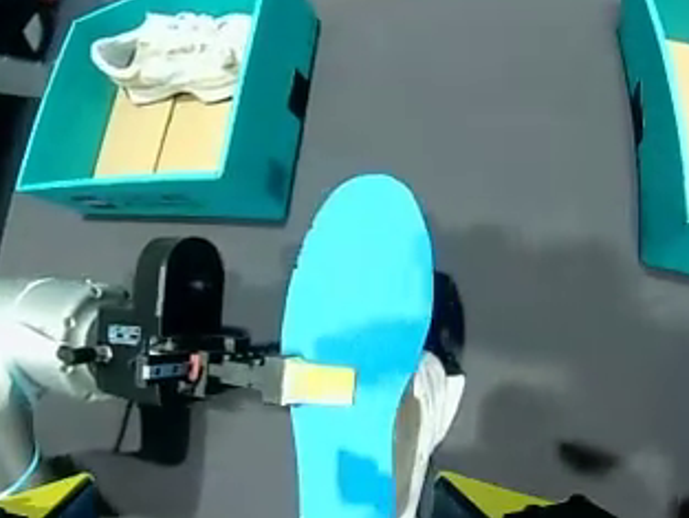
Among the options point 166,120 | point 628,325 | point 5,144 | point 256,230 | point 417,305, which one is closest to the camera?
point 417,305

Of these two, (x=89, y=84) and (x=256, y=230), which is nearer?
(x=256, y=230)

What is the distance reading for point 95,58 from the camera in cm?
56.4

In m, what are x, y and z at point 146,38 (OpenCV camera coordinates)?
(-0.252, -0.308, 0.543)

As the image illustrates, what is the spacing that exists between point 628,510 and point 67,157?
86.3 cm

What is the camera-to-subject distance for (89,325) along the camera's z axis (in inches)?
11.62

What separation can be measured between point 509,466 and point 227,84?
56.0cm

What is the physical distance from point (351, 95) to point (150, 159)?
307 mm

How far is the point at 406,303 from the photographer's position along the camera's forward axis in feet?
0.853

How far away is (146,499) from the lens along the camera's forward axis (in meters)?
0.523

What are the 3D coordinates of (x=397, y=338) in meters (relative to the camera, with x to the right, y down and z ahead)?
(0.030, 0.043, 0.257)

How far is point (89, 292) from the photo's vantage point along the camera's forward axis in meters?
0.309

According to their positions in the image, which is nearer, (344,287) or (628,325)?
(344,287)

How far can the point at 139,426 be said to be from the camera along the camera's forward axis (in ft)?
1.805

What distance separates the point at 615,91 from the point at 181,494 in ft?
2.338

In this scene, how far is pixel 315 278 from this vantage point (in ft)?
0.916

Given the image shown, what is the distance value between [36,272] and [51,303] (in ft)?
1.643

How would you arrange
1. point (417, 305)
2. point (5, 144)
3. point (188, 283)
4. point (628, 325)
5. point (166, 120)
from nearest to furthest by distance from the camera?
1. point (417, 305)
2. point (188, 283)
3. point (628, 325)
4. point (166, 120)
5. point (5, 144)

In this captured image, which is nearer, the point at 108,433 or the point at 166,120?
the point at 108,433

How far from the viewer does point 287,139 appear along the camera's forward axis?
0.526 meters

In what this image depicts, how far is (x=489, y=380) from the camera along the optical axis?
0.434 meters

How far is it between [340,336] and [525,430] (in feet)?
0.857

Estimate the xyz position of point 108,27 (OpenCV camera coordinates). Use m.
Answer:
(-0.347, -0.377, 0.601)
